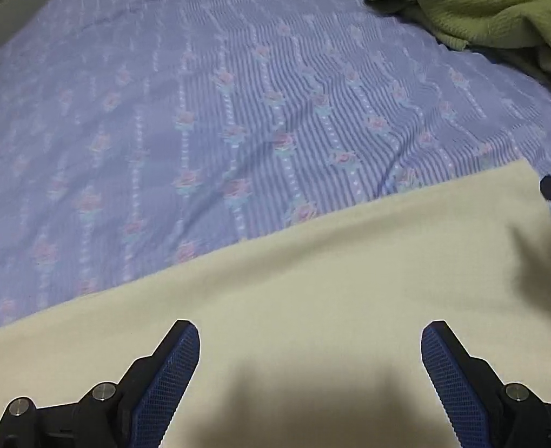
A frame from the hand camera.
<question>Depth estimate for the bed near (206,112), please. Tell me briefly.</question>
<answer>Looking through the camera, the bed near (206,112) is about 13.8 inches away.</answer>
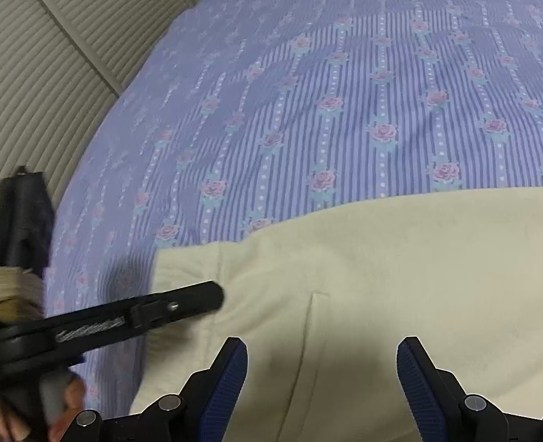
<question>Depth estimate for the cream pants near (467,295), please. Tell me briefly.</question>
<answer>Looking through the camera, the cream pants near (467,295) is about 6.3 inches away.</answer>
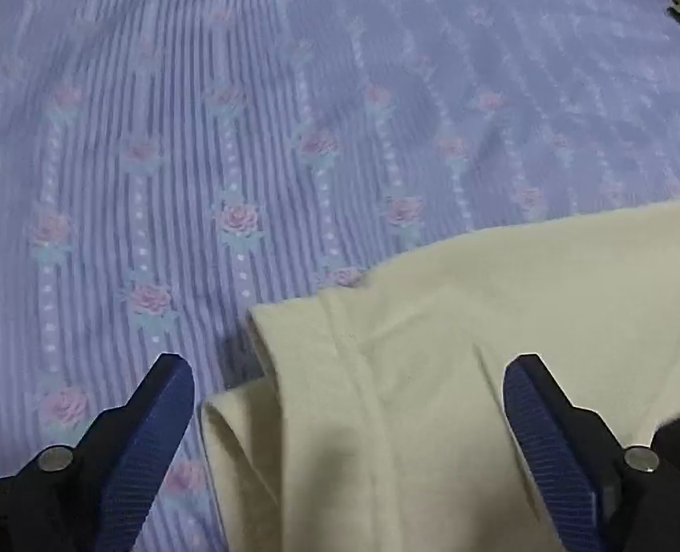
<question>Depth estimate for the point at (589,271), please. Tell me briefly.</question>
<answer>Looking through the camera, the point at (589,271) is about 12.2 inches away.</answer>
